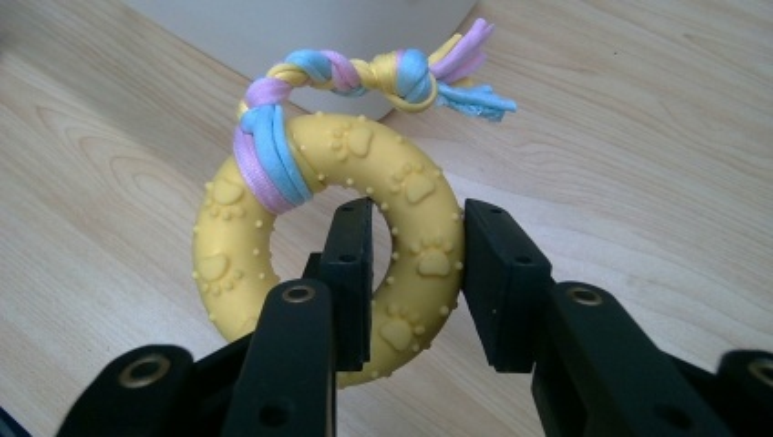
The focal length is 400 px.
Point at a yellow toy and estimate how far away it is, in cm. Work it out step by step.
Location: (307, 153)
Endpoints: (234, 149), (461, 218)
Apparent size = sqrt((461 - 234)^2 + (218 - 149)^2) = 237 px
Real size: about 5.6 cm
Depth = focal length * real size / apparent size = 400 * 5.6 / 237 = 9.5 cm
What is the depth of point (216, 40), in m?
0.28
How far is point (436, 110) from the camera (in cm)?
26.1
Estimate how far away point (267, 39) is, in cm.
28.4
